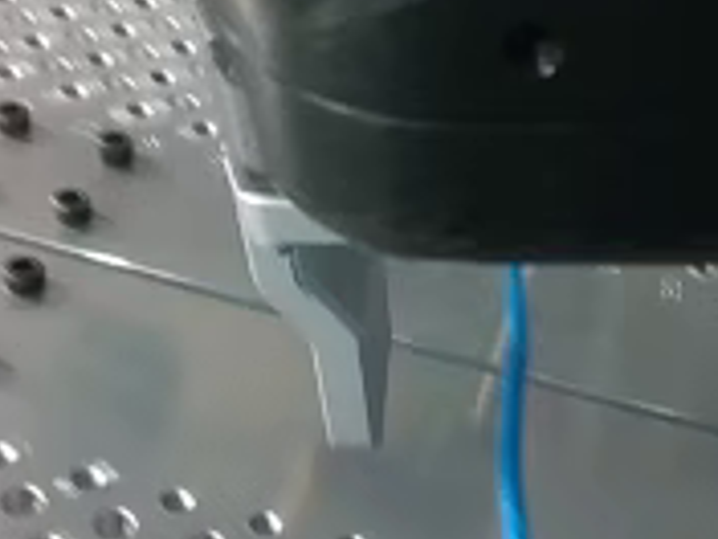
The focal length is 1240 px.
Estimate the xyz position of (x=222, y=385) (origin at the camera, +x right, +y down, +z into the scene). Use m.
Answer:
(-0.033, 0.028, 0.307)

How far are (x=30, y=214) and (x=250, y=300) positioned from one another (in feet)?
0.209

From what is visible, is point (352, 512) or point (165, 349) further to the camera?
point (165, 349)

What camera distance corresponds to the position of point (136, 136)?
14.96 inches

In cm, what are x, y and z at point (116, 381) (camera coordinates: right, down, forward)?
(-5.7, 2.7, 30.4)

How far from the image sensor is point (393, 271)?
0.351 meters

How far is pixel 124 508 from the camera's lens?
0.275m

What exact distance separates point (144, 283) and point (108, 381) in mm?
36

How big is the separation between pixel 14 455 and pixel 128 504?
0.093 feet

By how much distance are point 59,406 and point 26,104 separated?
0.399 feet

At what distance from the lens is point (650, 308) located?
357 millimetres

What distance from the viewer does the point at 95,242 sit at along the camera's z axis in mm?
341

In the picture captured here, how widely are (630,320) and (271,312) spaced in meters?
0.103

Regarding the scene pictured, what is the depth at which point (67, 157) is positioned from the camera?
14.43 inches

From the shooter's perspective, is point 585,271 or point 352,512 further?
point 585,271

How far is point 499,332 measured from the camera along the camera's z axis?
33.8 centimetres

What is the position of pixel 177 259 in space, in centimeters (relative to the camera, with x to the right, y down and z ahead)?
(-4.8, -0.3, 34.1)

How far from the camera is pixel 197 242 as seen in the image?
0.347 metres

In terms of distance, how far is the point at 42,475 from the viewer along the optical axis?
0.279m

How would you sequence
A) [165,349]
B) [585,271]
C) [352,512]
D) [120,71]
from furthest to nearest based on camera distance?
1. [120,71]
2. [585,271]
3. [165,349]
4. [352,512]

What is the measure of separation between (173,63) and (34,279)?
4.59 inches

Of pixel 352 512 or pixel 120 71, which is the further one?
pixel 120 71

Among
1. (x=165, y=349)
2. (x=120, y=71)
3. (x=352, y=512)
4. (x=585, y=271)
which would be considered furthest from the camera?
(x=120, y=71)
